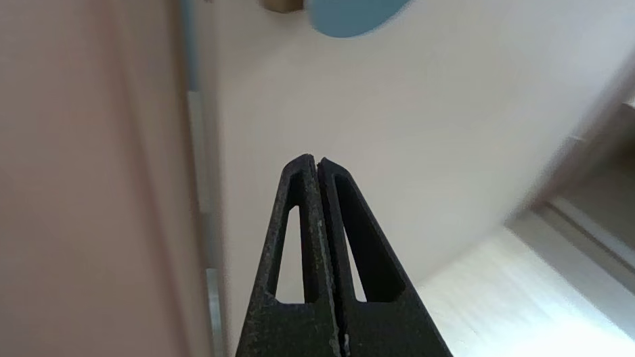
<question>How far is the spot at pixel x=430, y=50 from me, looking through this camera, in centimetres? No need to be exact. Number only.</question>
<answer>46</answer>
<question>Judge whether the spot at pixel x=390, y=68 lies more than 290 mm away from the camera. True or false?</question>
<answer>true</answer>
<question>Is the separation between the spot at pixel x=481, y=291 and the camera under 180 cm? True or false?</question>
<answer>true</answer>
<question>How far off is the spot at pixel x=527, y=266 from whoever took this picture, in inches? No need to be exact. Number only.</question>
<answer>49</answer>
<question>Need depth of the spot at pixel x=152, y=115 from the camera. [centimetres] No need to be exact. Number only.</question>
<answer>32</answer>
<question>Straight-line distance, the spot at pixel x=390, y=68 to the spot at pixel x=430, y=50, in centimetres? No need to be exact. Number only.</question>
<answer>6</answer>
